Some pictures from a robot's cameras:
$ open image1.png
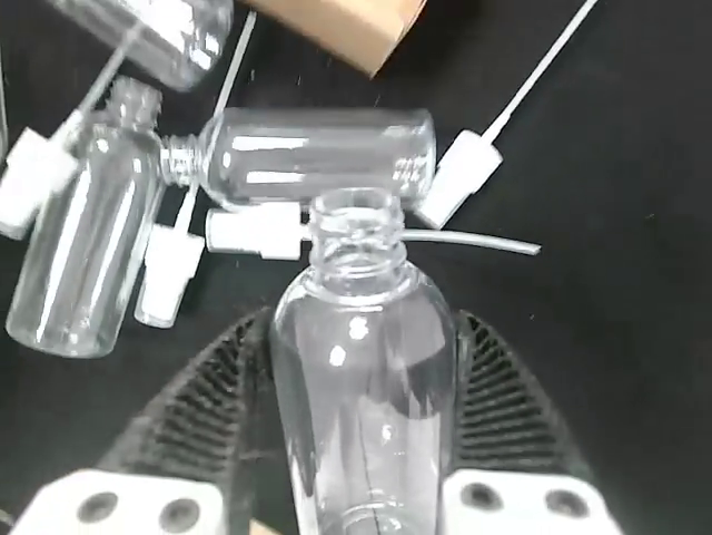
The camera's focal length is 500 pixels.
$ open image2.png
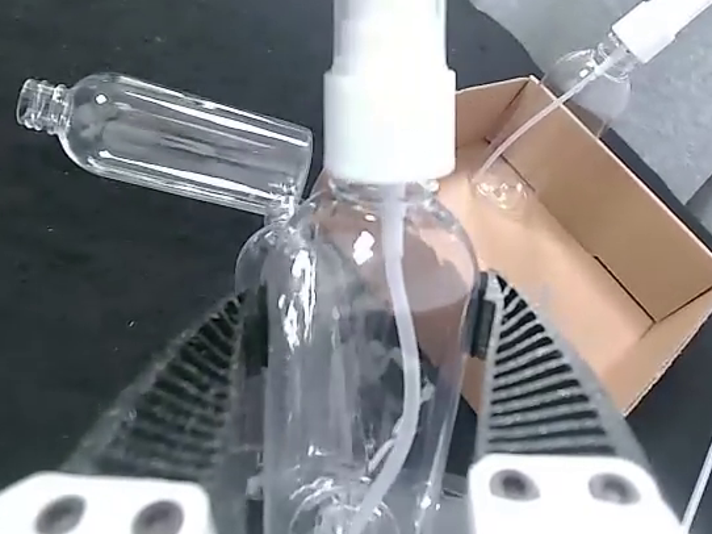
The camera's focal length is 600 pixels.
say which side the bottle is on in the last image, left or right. left
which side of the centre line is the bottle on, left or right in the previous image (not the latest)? left
